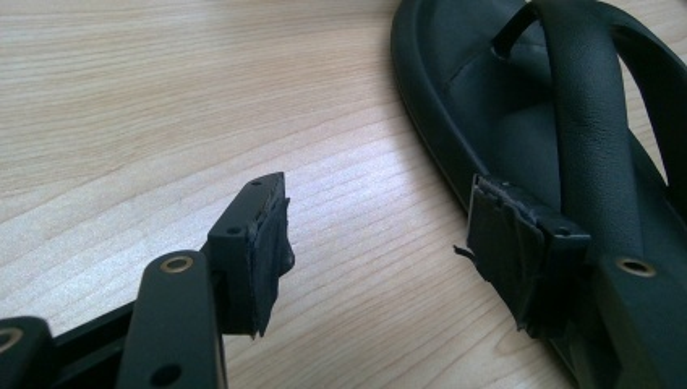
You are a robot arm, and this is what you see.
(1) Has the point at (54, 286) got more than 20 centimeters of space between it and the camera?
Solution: no
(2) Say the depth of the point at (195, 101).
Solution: roughly 15.7 centimeters
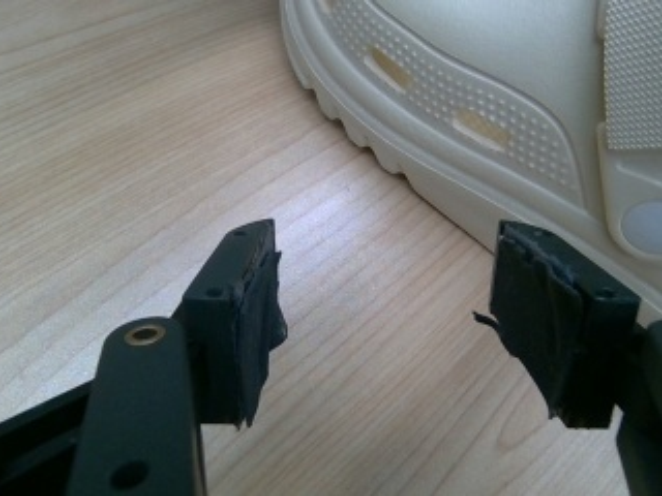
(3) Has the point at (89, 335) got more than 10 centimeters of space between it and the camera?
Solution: yes
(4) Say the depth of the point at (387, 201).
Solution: roughly 16.8 centimeters
